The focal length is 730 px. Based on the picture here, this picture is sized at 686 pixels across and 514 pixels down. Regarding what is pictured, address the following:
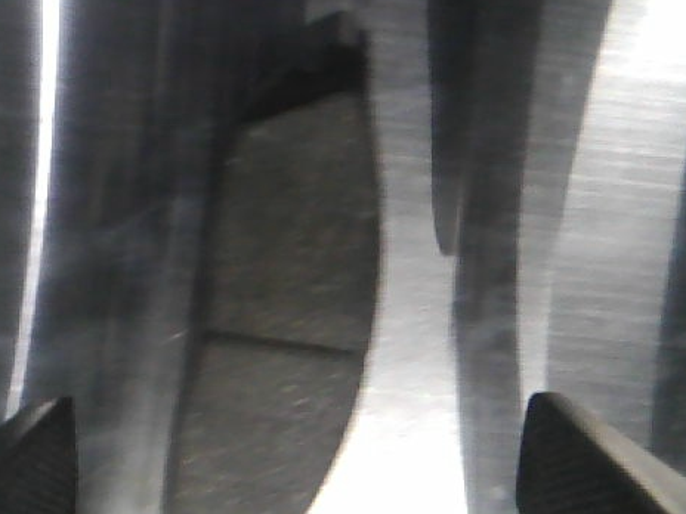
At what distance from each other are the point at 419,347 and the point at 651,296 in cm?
5.4

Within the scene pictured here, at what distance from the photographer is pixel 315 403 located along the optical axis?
0.153m

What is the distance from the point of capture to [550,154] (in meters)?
0.162

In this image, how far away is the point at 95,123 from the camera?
0.501 ft

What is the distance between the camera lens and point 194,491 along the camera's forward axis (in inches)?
6.10

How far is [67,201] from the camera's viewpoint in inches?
6.13

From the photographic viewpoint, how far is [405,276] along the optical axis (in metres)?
0.165

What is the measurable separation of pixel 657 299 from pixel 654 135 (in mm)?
38

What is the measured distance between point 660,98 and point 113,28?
115 millimetres

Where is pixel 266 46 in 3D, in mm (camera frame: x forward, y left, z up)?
(149, 16, 43)

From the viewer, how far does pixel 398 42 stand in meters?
0.152

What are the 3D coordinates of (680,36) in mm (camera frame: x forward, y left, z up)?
(157, -69, 45)

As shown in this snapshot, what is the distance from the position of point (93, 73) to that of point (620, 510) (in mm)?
125

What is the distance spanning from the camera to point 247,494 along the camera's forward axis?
0.157m

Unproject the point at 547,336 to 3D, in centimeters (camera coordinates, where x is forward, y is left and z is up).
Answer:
(17.3, -4.7, -1.8)

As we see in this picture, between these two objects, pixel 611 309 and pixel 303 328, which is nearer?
pixel 303 328

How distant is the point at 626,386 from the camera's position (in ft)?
0.583

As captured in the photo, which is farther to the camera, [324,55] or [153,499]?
[153,499]

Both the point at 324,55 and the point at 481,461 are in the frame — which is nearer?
the point at 324,55

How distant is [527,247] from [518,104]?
32 millimetres

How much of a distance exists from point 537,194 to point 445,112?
1.10 inches
